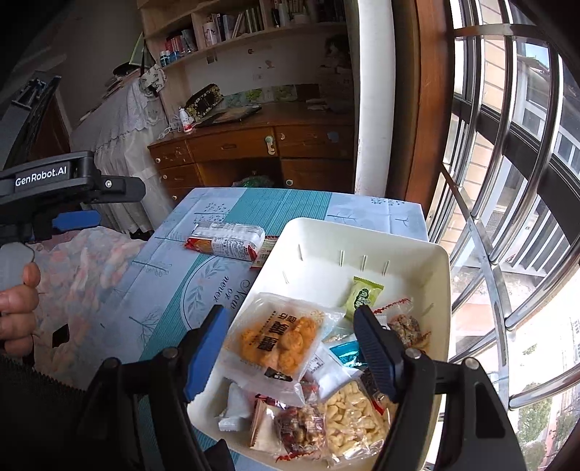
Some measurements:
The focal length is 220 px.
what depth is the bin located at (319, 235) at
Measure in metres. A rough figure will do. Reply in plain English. Looking through the camera, the bin located at (319, 235) is about 0.34 meters away.
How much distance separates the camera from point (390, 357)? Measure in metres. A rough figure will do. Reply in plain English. The camera is separated from point (390, 357) by 0.07 meters.
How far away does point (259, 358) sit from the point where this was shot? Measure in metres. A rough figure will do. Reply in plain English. The z-distance from the camera to point (259, 358) is 0.18 meters.
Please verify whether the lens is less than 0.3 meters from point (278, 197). No.
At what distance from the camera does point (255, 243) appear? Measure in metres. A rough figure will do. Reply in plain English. The camera depth at point (255, 243) is 0.39 meters.
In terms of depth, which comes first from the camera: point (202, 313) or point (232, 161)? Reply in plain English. Between point (202, 313) and point (232, 161), the lens is nearest to point (202, 313).
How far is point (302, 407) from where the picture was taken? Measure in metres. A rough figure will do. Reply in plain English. Point (302, 407) appears at a camera distance of 0.17 meters.
